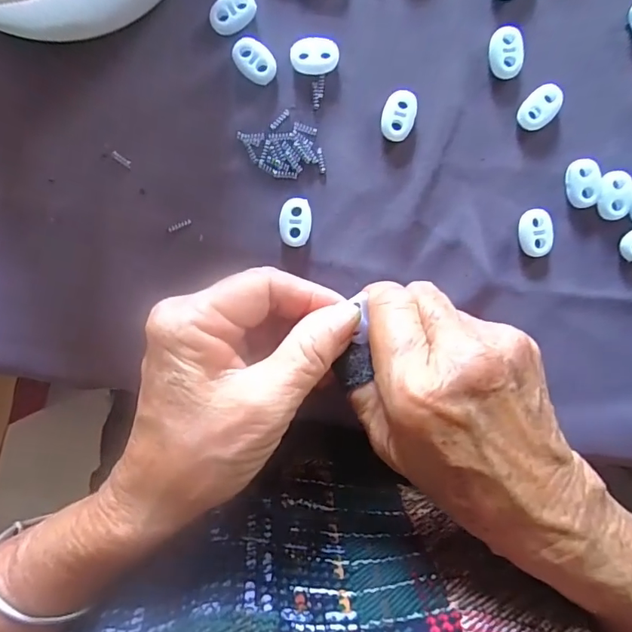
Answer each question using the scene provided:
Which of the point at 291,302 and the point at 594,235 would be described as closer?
the point at 291,302

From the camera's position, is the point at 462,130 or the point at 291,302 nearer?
the point at 291,302

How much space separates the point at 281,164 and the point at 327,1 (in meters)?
0.079

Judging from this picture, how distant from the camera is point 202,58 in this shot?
0.226 metres

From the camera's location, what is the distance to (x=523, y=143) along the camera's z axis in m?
0.230

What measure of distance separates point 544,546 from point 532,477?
0.092 feet

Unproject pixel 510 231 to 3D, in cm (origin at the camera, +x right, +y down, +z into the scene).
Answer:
(9.5, -4.2, 23.2)

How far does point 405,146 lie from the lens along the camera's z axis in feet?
0.750

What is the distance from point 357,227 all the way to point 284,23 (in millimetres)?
103

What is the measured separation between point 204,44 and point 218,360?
0.503 ft

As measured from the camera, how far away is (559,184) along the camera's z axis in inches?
9.07

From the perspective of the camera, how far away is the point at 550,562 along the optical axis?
0.589 feet

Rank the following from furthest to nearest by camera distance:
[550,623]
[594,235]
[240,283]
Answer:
1. [594,235]
2. [550,623]
3. [240,283]

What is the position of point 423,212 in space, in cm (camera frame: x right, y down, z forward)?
(5.2, -5.1, 23.1)

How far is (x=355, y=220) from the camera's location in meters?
0.232

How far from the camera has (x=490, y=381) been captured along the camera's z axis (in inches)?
6.65

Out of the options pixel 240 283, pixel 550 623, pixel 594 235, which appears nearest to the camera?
pixel 240 283

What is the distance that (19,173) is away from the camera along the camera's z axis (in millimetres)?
230

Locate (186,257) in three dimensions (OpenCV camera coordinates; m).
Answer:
(-0.064, -0.029, 0.236)

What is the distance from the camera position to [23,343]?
0.803ft

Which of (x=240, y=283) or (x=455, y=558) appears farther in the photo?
(x=455, y=558)

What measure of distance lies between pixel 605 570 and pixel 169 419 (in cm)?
17.8

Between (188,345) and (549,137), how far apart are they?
0.195 metres
